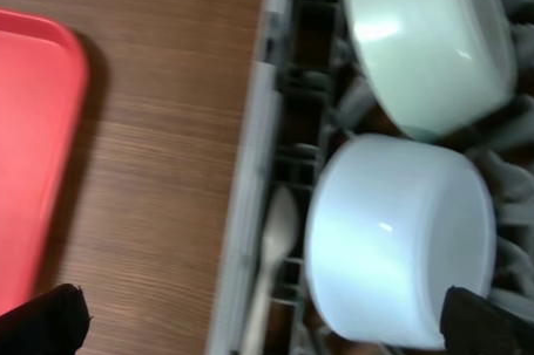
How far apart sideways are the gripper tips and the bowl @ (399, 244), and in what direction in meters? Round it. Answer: Right by 0.06 meters
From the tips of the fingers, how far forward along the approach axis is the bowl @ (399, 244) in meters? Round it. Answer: 0.06 meters
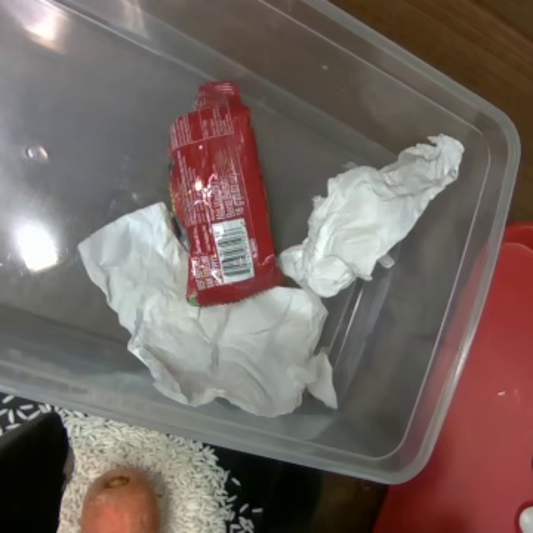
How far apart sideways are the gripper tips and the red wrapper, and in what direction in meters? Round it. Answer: Left by 0.04 meters
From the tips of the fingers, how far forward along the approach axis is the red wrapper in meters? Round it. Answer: 0.17 meters
